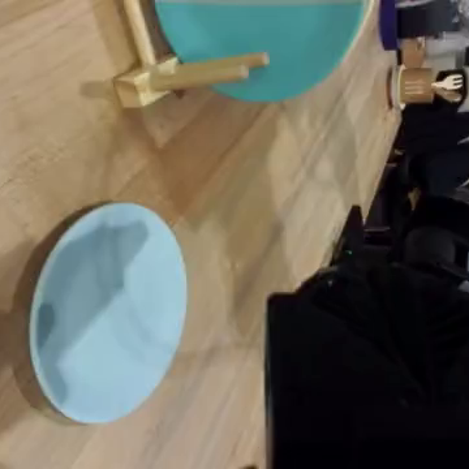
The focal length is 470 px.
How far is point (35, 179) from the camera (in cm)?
21.2
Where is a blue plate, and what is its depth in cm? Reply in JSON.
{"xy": [110, 295], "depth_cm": 25.0}
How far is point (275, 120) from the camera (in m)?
0.437
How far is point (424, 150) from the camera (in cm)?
166.0
